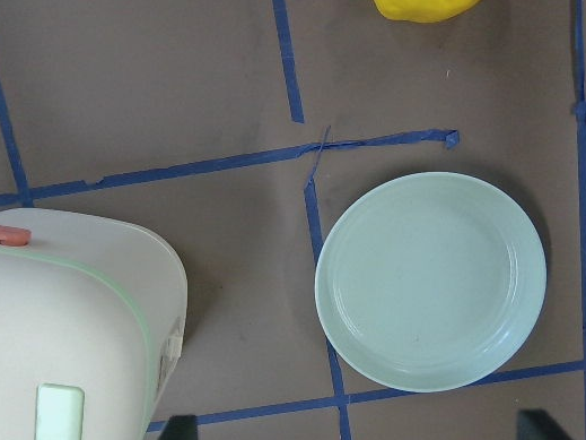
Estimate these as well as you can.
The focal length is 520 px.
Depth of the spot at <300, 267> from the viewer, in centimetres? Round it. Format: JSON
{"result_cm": 47}

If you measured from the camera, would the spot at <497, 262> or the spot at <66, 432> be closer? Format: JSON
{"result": "spot at <66, 432>"}

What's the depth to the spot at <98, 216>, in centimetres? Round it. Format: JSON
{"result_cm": 44}

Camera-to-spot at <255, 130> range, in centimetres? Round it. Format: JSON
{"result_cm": 44}

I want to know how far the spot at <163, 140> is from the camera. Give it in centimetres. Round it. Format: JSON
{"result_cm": 45}

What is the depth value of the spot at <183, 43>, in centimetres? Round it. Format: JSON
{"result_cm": 43}

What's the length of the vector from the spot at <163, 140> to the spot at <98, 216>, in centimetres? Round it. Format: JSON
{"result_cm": 8}

